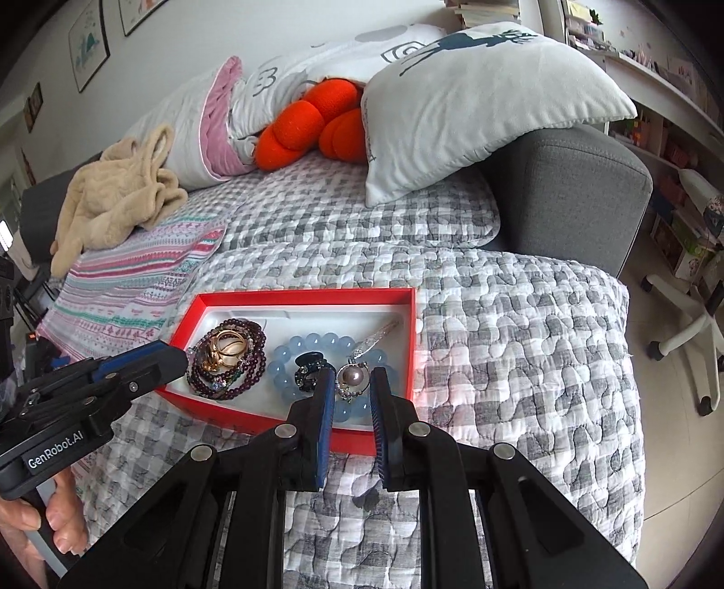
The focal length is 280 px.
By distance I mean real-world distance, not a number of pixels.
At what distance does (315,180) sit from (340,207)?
0.17 m

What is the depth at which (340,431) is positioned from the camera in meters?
0.12

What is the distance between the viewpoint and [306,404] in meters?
0.09

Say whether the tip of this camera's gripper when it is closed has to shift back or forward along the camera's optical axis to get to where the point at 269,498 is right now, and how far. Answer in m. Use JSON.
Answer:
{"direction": "back", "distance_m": 0.077}

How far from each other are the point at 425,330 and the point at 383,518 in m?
0.14

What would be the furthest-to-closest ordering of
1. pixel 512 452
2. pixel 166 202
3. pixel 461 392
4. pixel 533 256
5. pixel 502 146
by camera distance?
pixel 166 202 → pixel 533 256 → pixel 502 146 → pixel 461 392 → pixel 512 452

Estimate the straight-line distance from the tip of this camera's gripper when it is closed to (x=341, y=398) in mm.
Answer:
26

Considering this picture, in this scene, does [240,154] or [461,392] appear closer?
[461,392]

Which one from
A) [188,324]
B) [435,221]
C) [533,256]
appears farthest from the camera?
[435,221]

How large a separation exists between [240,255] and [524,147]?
37.9cm

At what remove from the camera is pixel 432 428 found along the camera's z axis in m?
0.08

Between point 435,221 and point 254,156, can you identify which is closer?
point 435,221

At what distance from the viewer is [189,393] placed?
167 millimetres

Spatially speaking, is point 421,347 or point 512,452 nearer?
point 512,452

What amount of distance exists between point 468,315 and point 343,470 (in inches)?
6.08

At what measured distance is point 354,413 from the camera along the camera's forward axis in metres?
0.14

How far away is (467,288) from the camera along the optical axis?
237 millimetres

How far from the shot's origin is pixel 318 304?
0.638 feet

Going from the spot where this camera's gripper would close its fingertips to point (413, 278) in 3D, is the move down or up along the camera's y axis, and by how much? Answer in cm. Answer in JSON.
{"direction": "up", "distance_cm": 6.3}

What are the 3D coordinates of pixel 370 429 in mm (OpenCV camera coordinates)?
(8, 56, 117)

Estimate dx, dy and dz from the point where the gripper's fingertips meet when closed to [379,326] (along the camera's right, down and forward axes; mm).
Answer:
(15, -23, 49)

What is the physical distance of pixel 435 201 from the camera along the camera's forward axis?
369 mm

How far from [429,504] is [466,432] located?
0.406 ft

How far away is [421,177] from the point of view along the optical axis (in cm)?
33.6

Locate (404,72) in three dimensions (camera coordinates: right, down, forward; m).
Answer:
(0.075, -0.346, 0.299)

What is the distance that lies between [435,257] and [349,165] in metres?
0.39

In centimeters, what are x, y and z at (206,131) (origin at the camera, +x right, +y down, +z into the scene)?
(-44.9, -53.2, 63.6)
